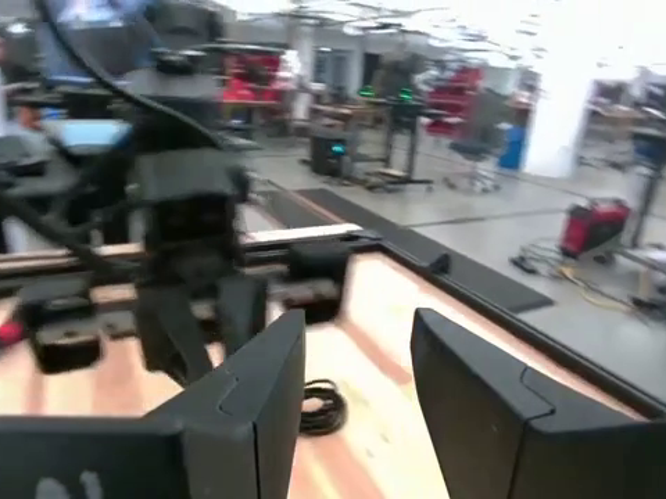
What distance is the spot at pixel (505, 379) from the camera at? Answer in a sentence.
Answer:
The camera sees the spot at pixel (505, 379) at a depth of 7.0 cm.
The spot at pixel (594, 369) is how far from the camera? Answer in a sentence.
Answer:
The spot at pixel (594, 369) sits 56.5 cm from the camera.
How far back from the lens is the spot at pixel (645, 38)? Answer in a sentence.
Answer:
From the viewpoint of this photo, the spot at pixel (645, 38) is 425.4 cm away.
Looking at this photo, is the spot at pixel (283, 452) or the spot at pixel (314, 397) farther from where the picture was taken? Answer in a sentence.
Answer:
In terms of distance to the camera, between the spot at pixel (283, 452) and the spot at pixel (314, 397) the larger belongs to the spot at pixel (314, 397).
